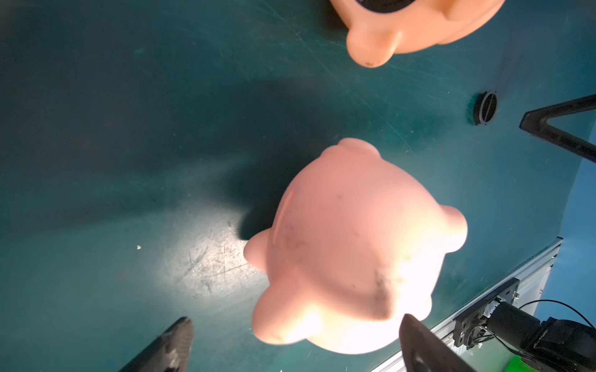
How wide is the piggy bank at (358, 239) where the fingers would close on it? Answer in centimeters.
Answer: roughly 9.2 cm
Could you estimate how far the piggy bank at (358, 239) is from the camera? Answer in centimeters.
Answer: Maybe 9.2 cm.
